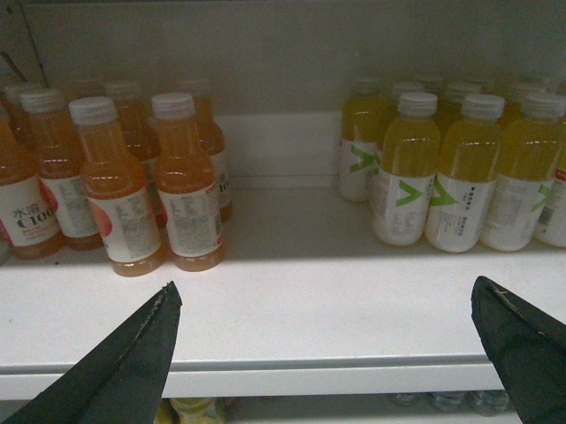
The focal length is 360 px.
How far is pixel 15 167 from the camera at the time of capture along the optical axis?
0.392 metres

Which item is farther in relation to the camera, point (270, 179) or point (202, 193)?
point (270, 179)

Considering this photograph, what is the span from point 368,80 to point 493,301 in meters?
0.446

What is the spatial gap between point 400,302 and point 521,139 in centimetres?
22.0

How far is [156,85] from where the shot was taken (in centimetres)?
51.8

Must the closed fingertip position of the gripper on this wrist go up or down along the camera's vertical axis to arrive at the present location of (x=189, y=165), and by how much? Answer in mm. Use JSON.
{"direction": "up", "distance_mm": 78}

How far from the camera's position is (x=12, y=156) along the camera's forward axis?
0.391 m

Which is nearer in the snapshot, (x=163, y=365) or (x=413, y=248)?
(x=163, y=365)

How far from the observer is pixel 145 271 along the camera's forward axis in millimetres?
412

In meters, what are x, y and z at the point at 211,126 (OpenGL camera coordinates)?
(-0.104, 0.120, -0.459)

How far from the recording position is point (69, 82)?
51.7 centimetres

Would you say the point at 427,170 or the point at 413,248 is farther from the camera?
the point at 413,248

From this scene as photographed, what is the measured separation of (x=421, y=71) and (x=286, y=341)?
1.381 feet

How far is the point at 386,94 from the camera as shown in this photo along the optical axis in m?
0.514

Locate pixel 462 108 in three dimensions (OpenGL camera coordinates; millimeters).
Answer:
(182, 119, -378)

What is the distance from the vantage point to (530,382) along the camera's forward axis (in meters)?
0.080

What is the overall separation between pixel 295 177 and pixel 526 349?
1.711 feet

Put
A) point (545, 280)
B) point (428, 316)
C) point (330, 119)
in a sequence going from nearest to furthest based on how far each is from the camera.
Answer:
point (428, 316) → point (545, 280) → point (330, 119)

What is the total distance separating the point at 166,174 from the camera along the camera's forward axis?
36.6 cm

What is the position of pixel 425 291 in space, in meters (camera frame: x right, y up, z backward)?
(0.144, -0.079, -0.384)

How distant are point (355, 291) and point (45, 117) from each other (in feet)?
1.266

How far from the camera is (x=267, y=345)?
327 millimetres

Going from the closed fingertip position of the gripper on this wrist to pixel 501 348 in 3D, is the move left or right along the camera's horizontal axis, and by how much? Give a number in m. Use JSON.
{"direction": "right", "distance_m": 0.043}

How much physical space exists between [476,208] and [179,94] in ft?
1.128

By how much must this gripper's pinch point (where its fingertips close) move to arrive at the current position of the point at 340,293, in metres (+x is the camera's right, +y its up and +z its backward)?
(0.043, -0.058, -0.285)

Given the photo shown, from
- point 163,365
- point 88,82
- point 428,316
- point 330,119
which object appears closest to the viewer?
point 163,365

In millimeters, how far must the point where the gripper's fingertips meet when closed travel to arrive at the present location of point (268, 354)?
242
